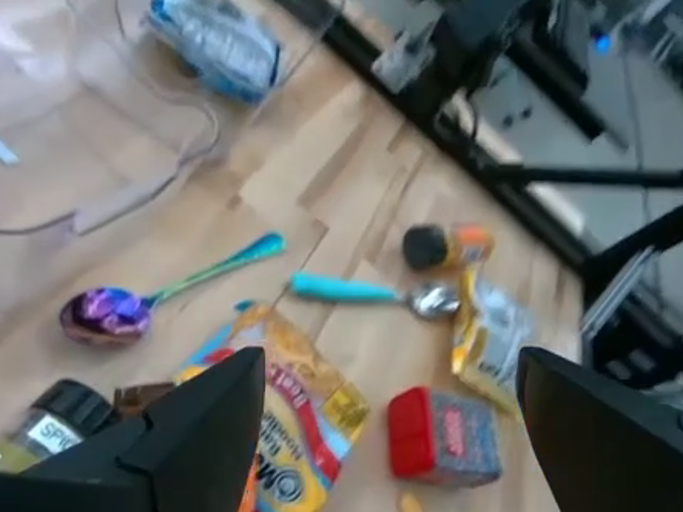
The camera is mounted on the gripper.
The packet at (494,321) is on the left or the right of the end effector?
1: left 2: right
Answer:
2
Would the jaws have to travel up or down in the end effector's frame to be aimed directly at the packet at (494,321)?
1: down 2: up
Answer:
1
